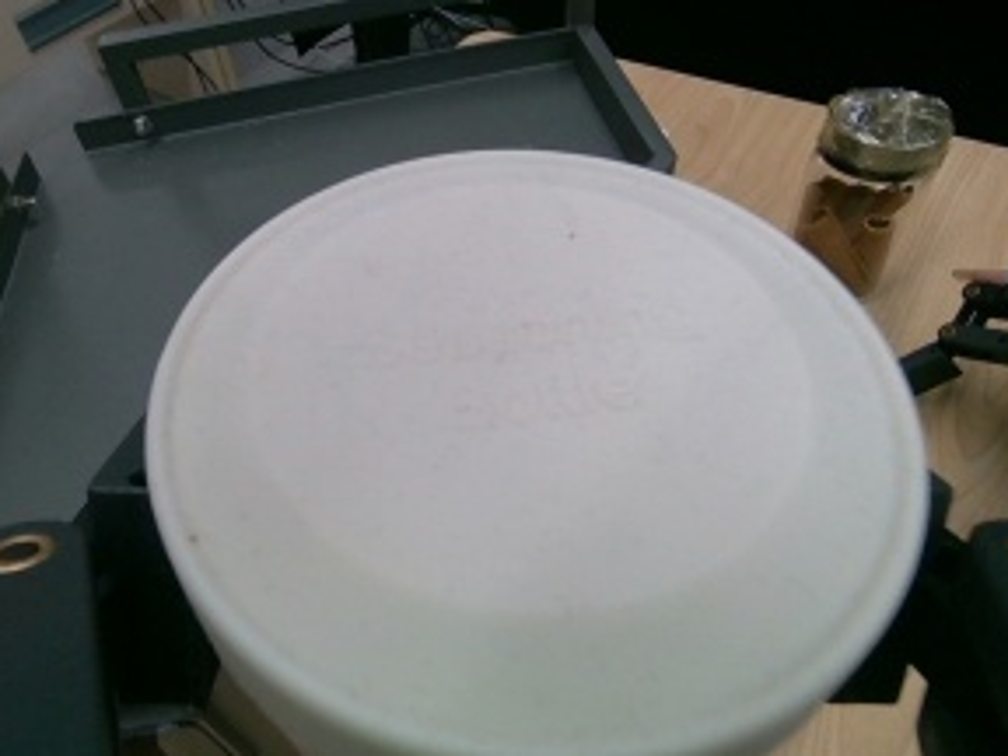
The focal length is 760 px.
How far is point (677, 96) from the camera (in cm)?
59.6
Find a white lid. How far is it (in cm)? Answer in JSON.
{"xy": [537, 460], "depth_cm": 7.2}
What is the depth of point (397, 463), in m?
0.07
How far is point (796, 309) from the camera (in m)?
0.08
